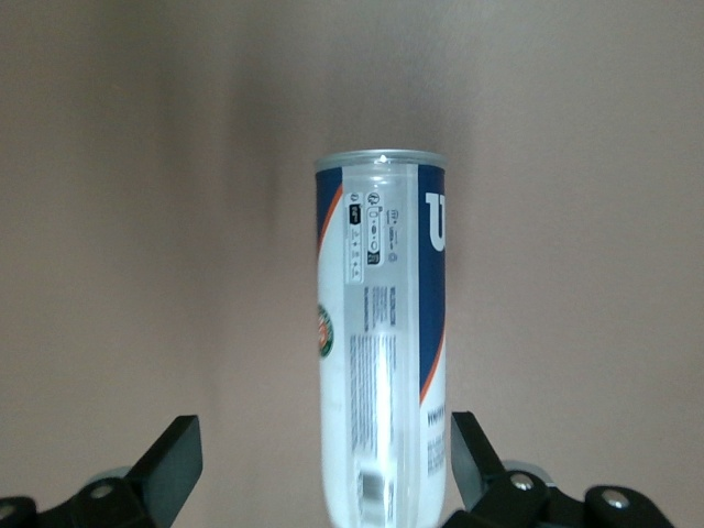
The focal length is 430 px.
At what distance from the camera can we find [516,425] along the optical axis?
0.28 m

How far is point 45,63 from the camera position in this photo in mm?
302

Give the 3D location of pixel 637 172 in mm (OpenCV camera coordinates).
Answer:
(180, -60, 268)

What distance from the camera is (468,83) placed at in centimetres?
27.4

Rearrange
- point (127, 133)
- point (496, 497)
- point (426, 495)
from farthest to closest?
point (127, 133) > point (426, 495) > point (496, 497)

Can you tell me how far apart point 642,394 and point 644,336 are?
0.04m

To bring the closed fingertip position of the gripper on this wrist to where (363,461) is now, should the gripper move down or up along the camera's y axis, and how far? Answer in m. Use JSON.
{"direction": "down", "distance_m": 0.023}

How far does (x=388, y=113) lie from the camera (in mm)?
281

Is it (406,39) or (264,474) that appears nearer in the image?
(406,39)

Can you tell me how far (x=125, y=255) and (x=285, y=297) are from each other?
0.395 ft

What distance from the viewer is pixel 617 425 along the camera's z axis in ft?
0.91

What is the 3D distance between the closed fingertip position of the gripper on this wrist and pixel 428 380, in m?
0.05

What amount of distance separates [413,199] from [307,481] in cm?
22.7

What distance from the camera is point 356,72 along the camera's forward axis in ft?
0.92

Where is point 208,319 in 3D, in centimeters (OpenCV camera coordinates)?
(-10.3, 3.8, 30.0)

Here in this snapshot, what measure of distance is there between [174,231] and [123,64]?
12.2 centimetres

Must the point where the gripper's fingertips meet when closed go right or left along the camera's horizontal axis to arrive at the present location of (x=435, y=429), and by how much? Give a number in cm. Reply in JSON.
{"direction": "right", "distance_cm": 4.6}

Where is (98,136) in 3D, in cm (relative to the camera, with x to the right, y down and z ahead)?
(-18.3, -9.2, 30.1)

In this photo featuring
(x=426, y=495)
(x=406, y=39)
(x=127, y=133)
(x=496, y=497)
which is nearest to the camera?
(x=496, y=497)

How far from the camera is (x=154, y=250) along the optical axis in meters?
0.30

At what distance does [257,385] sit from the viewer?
300 millimetres

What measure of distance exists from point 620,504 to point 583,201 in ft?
0.73

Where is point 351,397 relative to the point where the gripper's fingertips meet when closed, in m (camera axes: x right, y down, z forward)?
(0.010, -0.004, 0.015)

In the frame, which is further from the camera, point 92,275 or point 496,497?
point 92,275

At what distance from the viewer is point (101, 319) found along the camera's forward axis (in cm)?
30.8

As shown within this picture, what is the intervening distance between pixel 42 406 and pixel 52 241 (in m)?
0.12

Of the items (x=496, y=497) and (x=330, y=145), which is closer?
(x=496, y=497)
